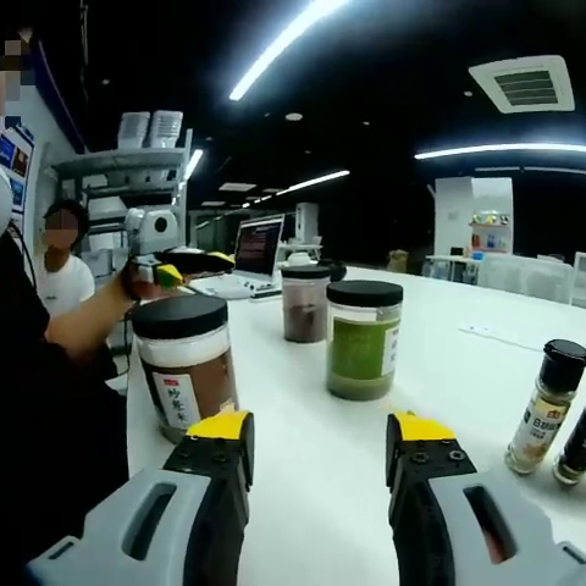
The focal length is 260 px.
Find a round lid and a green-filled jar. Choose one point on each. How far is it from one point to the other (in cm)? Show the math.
Round lid: at (184, 316), depth ≈ 15.9 cm
Green-filled jar: at (364, 329), depth ≈ 24.5 cm
Difference in the image plane ≈ 13.6 cm
Depth difference = 24.5 - 15.9 = 8.6 cm
Distance = √(difference in the image plane² + depth difference²) = √(13.6² + 8.6²) = 16.1 cm
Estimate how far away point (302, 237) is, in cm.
564.2
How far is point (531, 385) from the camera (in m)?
0.243
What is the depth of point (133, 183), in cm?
245.7
